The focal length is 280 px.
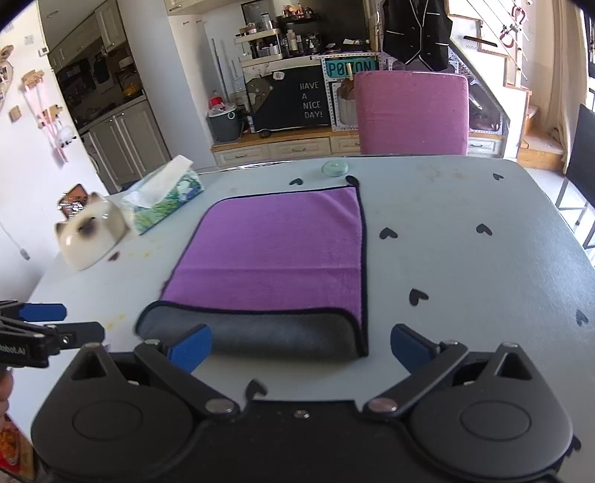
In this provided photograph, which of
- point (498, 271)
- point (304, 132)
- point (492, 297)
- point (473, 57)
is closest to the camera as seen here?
point (492, 297)

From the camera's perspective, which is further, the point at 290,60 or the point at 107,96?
the point at 107,96

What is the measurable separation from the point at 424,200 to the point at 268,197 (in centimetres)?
27.7

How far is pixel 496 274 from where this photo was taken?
0.30m

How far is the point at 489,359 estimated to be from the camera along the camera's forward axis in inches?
2.76

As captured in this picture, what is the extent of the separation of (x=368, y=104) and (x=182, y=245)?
1.48m

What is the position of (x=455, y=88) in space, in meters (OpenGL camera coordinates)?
(0.952, 1.058, -1.297)

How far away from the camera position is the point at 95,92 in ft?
6.67

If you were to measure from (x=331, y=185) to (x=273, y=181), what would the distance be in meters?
0.12

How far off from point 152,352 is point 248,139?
2251 millimetres

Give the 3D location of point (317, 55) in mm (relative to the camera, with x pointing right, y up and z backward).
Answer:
(95, 1360, -1502)

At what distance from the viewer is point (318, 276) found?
0.35 m

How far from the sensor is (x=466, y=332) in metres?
0.26

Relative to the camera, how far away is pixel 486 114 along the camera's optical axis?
1.53m

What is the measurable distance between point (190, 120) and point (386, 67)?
1.53 metres

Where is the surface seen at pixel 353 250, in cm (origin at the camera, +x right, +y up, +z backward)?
(6.8, 1.0, -37.3)

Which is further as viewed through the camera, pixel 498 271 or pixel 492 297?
pixel 498 271

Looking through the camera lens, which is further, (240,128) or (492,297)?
(240,128)

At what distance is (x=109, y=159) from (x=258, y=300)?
2903mm

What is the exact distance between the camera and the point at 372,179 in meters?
0.49

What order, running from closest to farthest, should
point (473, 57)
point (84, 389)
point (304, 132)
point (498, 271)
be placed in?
point (84, 389) < point (498, 271) < point (473, 57) < point (304, 132)

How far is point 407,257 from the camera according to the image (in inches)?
13.90

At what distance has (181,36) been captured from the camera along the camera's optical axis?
1449mm
